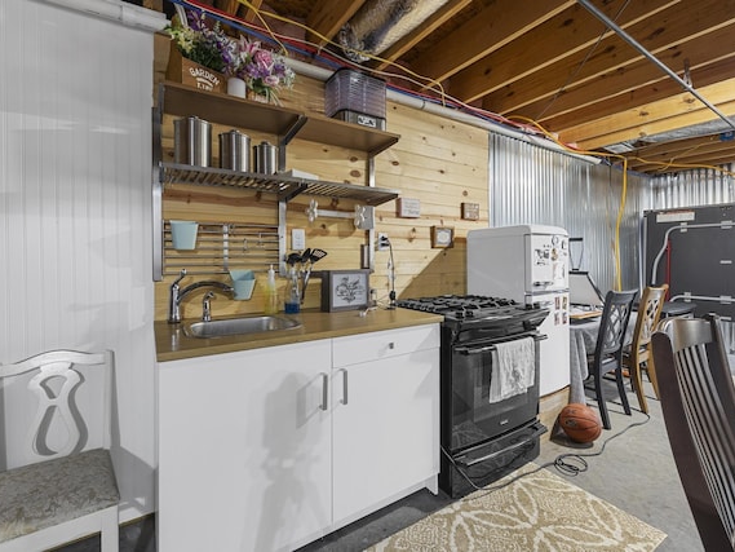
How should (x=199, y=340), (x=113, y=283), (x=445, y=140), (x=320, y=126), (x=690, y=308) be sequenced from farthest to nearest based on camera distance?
(x=690, y=308)
(x=445, y=140)
(x=320, y=126)
(x=113, y=283)
(x=199, y=340)

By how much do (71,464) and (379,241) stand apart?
6.57 feet

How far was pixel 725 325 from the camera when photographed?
5.04m

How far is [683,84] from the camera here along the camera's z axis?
6.84ft

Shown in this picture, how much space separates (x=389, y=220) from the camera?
269 cm

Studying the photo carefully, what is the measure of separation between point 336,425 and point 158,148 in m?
1.56

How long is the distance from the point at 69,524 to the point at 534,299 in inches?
105

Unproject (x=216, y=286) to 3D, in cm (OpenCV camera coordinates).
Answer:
(-82, 6, 194)

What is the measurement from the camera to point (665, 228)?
522 cm

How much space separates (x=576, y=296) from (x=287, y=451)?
10.8 ft

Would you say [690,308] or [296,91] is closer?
[296,91]

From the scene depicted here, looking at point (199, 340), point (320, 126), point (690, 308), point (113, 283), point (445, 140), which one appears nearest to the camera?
point (199, 340)

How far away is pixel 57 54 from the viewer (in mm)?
1599

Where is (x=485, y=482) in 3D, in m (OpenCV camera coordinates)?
(0.67, 1.18, 2.08)

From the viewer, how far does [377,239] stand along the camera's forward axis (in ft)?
8.57

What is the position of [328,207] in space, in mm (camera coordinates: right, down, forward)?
(-262, -457, 2402)

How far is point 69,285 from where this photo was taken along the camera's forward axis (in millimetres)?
1634

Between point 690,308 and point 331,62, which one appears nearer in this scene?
point 331,62

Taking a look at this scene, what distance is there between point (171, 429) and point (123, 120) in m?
1.48

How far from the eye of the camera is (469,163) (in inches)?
124

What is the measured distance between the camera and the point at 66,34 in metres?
1.62

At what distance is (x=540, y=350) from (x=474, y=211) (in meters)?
1.27

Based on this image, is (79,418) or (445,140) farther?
(445,140)
